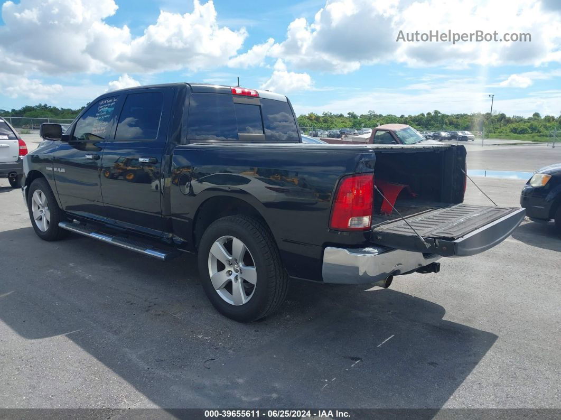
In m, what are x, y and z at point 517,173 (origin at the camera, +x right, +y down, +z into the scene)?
(8.39, -1.29, 16.38)

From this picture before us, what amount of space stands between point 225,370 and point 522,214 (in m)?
2.92

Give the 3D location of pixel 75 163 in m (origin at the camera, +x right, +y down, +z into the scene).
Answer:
(-2.37, -0.54, 5.33)

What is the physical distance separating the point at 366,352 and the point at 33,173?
5.17m

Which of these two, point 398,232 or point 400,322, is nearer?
point 398,232

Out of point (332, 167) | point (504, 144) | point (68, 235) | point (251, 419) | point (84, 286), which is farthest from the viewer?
point (504, 144)

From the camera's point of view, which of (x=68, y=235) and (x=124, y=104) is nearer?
(x=124, y=104)

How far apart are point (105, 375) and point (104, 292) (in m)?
1.56

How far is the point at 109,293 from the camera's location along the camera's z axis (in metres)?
4.43

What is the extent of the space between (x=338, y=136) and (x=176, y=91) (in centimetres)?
3278

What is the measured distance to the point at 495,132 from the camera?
6581 cm

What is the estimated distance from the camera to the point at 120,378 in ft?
9.82

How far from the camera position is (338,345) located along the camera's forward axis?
344 centimetres

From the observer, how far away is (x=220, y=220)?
3.79m

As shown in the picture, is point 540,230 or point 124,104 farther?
point 540,230

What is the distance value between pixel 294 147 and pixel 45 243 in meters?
4.35

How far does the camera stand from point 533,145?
44.7 metres

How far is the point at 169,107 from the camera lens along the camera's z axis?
14.3 feet

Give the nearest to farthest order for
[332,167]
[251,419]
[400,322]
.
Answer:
[251,419] → [332,167] → [400,322]

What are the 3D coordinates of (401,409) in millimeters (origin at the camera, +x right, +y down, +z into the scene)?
(697, 1152, 2668)

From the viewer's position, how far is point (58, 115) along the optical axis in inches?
1832

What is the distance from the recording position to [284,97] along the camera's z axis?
560 cm

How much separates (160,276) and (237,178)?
1887 mm
